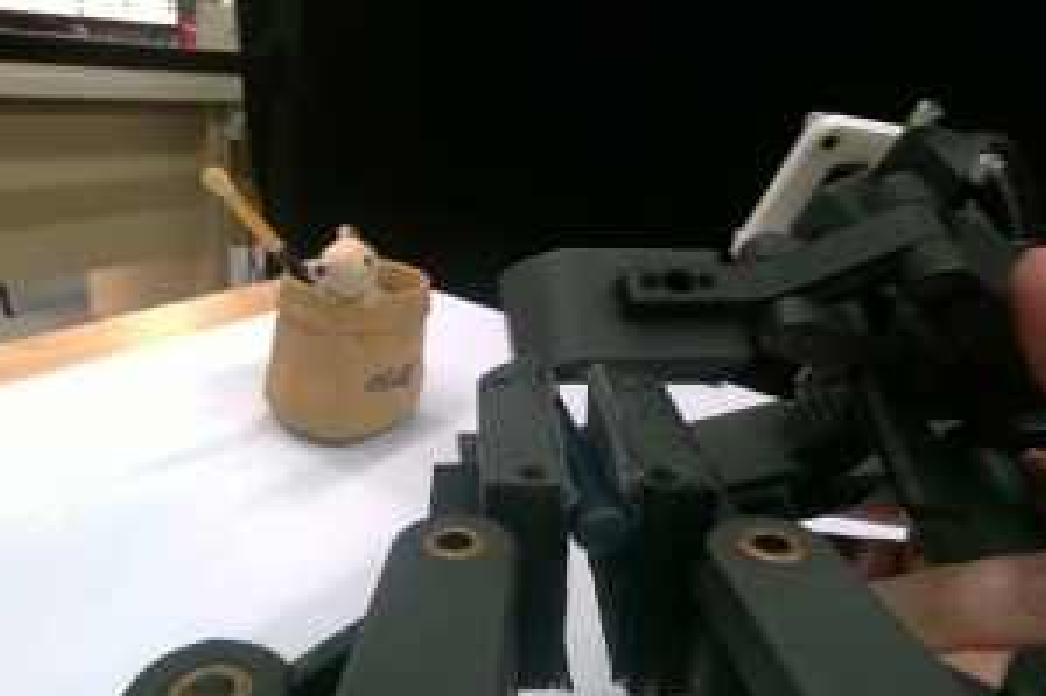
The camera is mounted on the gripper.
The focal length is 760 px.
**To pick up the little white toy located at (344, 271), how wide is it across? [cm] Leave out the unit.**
3.2

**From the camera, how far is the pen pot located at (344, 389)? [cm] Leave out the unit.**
37.0

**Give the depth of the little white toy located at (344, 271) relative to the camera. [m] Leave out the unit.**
0.342

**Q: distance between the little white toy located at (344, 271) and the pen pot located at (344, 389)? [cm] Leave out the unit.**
6.0

